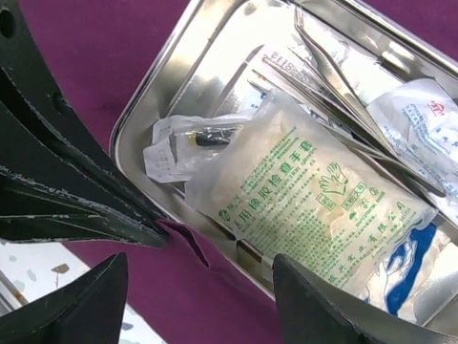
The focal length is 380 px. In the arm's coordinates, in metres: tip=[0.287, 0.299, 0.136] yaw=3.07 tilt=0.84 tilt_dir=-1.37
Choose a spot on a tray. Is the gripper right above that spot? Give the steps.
Tray: pixel (197, 77)
Where the gripper would land: (240, 236)
Error right in the picture ≈ -0.038 m
Error up in the picture ≈ 0.107 m
Picture right, in the arm's axes = (cos(yaw), sin(yaw)) = (cos(3.07), sin(3.07)) = (-0.997, 0.072)
Picture up, in the arm's axes = (-sin(yaw), cos(yaw)) = (-0.072, -0.997)
Move = error right × picture right + error up × picture up = -0.038 × (-0.997, 0.072) + 0.107 × (-0.072, -0.997) = (0.030, -0.109) m
New position = tip + move = (0.287, 0.299) + (0.030, -0.109) = (0.317, 0.190) m
Length of the move = √(0.030² + (-0.109)²) = 0.113 m
Lined up (within 0.02 m)? 0.113 ≥ 0.02, so no
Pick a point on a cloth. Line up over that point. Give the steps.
Cloth: pixel (101, 32)
Where the gripper would land: (240, 236)
Error right in the picture ≈ -0.112 m
Error up in the picture ≈ 0.146 m
Picture right, in the arm's axes = (cos(yaw), sin(yaw)) = (cos(3.07), sin(3.07)) = (-0.997, 0.072)
Picture up, in the arm's axes = (-sin(yaw), cos(yaw)) = (-0.072, -0.997)
Move = error right × picture right + error up × picture up = -0.112 × (-0.997, 0.072) + 0.146 × (-0.072, -0.997) = (0.101, -0.154) m
New position = tip + move = (0.287, 0.299) + (0.101, -0.154) = (0.388, 0.145) m
Length of the move = √(0.101² + (-0.154)²) = 0.184 m
Lined up before the move (within 0.02 m)? 0.184 ≥ 0.02, so no
